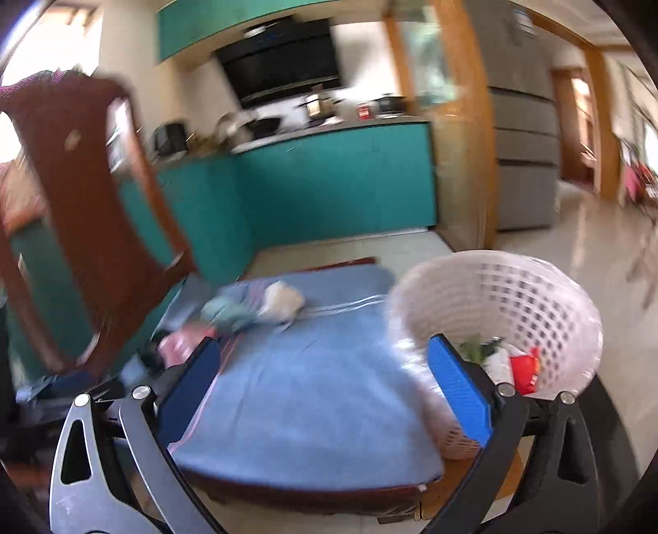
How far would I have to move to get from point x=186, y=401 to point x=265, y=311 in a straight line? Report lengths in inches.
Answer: 11.4
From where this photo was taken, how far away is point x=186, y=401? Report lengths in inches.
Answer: 2.9
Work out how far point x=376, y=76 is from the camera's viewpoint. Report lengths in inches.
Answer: 61.9
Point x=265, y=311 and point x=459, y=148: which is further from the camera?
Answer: point x=459, y=148
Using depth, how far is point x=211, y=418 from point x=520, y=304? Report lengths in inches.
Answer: 18.4
